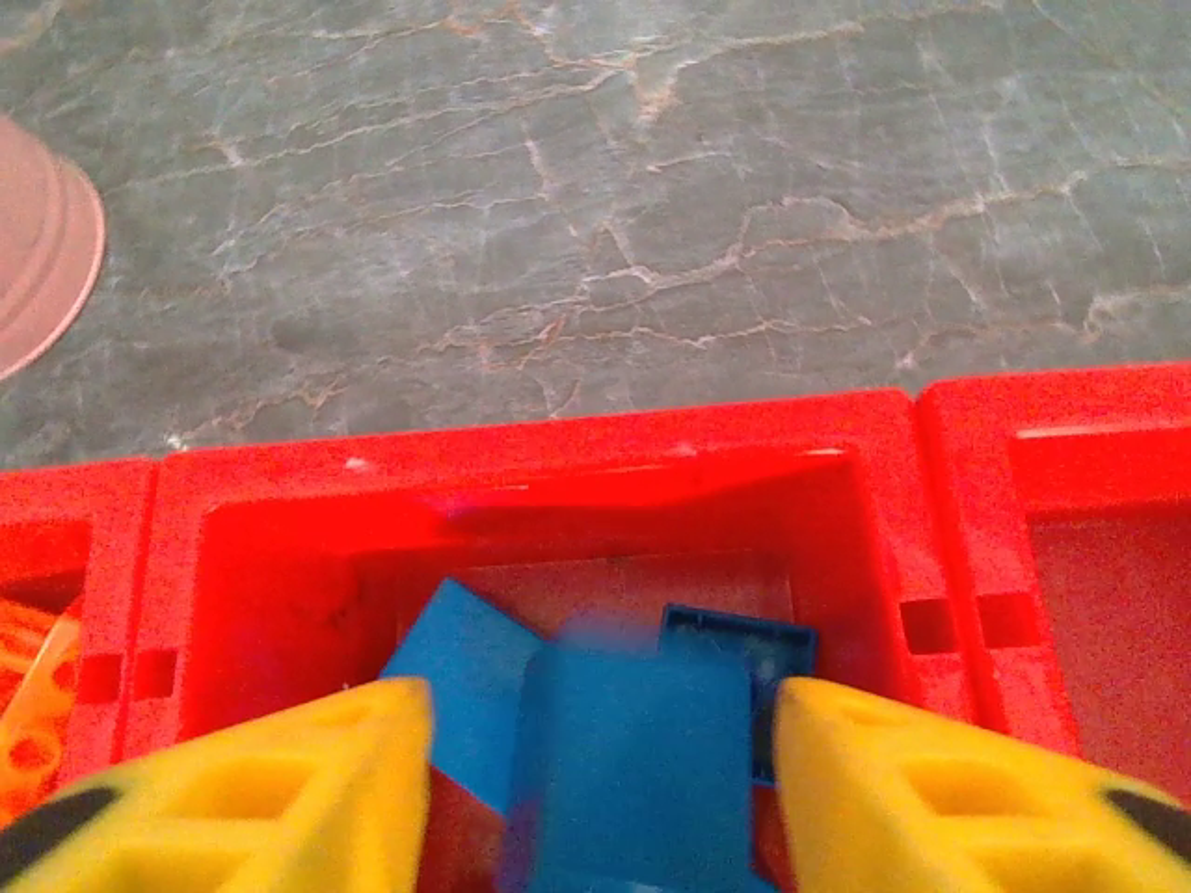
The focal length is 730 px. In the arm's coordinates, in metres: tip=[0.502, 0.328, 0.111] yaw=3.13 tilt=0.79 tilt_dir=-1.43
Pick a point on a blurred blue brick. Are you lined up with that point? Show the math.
Blurred blue brick: pixel (631, 745)
Going straight down, the gripper lands at: (620, 710)
Error right in the picture ≈ 0.002 m
Error up in the picture ≈ -0.005 m
Picture right, in the arm's axes = (cos(yaw), sin(yaw)) = (cos(3.13), sin(3.13)) = (-1.000, 0.012)
Picture up, in the arm's axes = (-sin(yaw), cos(yaw)) = (-0.012, -1.000)
Move = error right × picture right + error up × picture up = 0.002 × (-1.000, 0.012) + (-0.005) × (-0.012, -1.000) = (-0.002, 0.005) m
Target = tip + move = (0.502, 0.328) + (-0.002, 0.005) = (0.500, 0.333) m
Distance to move = √((-0.002)² + 0.005²) = 0.005 m
Lined up (within 0.02 m)? 0.005 < 0.02, so yes
